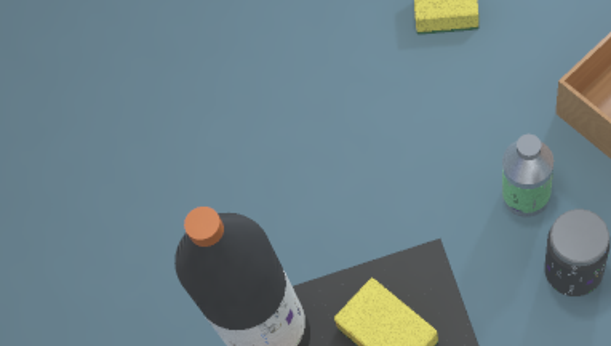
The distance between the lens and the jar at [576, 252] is 1.35m.
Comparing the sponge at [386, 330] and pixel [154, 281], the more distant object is pixel [154, 281].
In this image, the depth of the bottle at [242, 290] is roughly 1.02m.
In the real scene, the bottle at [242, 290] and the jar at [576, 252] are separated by 0.51m, point to point.
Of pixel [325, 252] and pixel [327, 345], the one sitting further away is pixel [325, 252].
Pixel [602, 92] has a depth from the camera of 1.57m.
